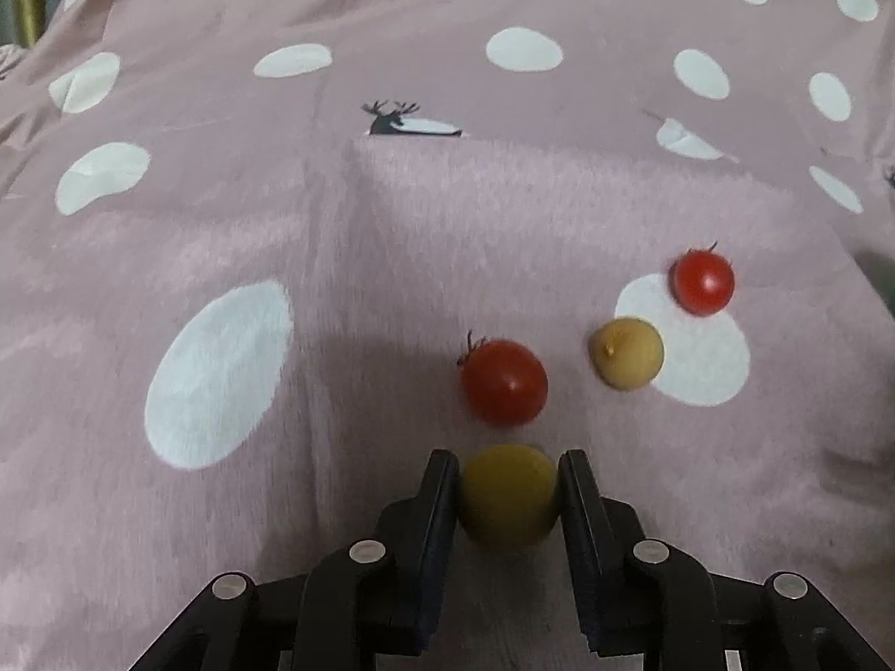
Prompt: Which lies at the greater depth: the pink spotted cloth at 287,219 or the red tomato at 504,382?
Response: The pink spotted cloth

Prompt: Which lies at the greater depth: the yellow-green cherry tomato at 506,496 or the yellow tomato at 625,354?
Response: The yellow tomato

Prompt: Looking at the picture, what's the actual width of the red tomato at 504,382 in cm? Round it.
Response: About 3 cm

Prompt: Next, the distance between the red tomato at 504,382 and the yellow tomato at 625,354. Measure in cm. Round it.
Response: About 5 cm

Prompt: From this photo, how wide is the yellow tomato at 625,354 in cm? Round it.
Response: About 3 cm

